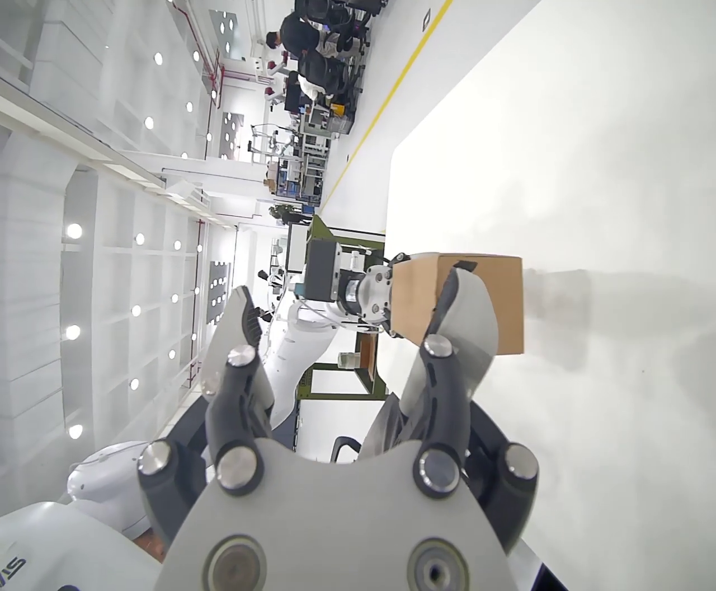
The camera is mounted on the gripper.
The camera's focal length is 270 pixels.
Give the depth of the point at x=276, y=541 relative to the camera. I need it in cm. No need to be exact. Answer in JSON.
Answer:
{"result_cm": 5}
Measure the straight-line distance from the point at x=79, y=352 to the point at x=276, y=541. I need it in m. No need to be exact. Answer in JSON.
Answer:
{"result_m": 5.01}
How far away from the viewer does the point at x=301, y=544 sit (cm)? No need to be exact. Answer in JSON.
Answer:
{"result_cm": 5}
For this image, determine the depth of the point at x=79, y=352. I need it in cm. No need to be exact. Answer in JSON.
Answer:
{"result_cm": 331}
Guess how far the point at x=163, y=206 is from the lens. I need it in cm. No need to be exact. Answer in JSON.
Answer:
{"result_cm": 485}
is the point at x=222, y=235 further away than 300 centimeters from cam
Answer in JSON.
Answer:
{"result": true}
